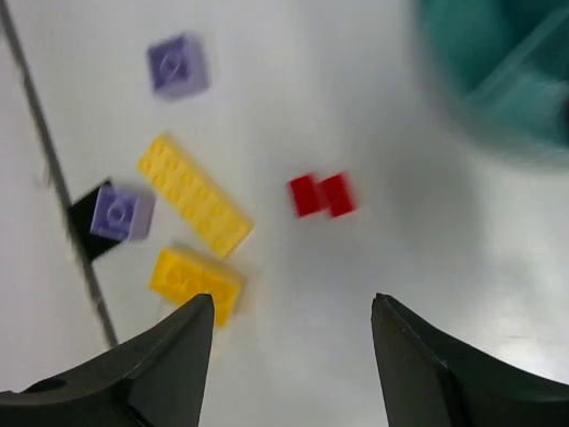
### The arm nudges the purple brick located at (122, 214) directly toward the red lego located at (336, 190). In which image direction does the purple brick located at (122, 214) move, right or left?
right

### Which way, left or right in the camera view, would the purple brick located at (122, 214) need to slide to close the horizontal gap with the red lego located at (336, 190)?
right

